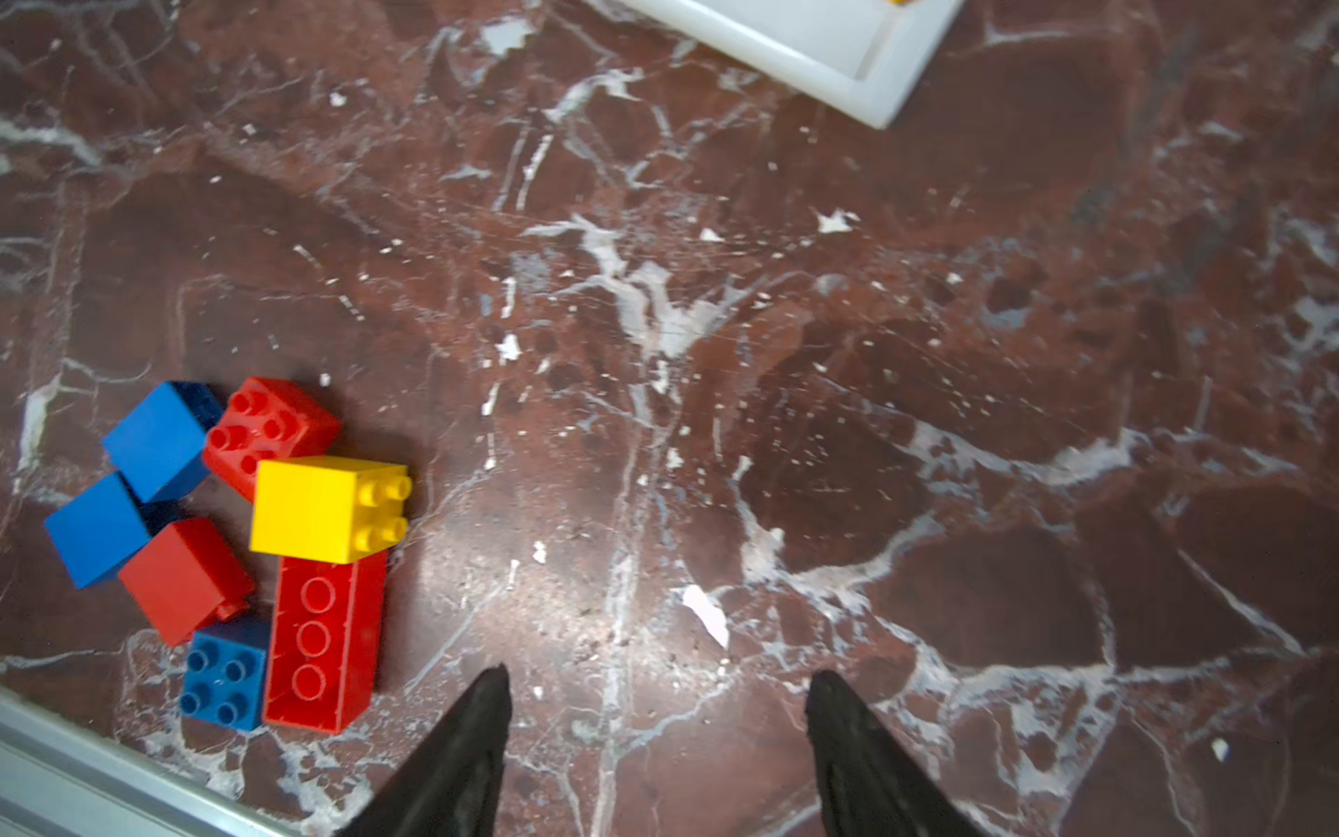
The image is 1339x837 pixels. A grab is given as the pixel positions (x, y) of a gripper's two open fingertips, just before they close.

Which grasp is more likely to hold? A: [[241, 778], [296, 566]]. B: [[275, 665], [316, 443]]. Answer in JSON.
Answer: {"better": "B", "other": "finger_hits_object"}

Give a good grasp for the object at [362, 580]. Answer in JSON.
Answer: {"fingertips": [[272, 579], [421, 591]]}

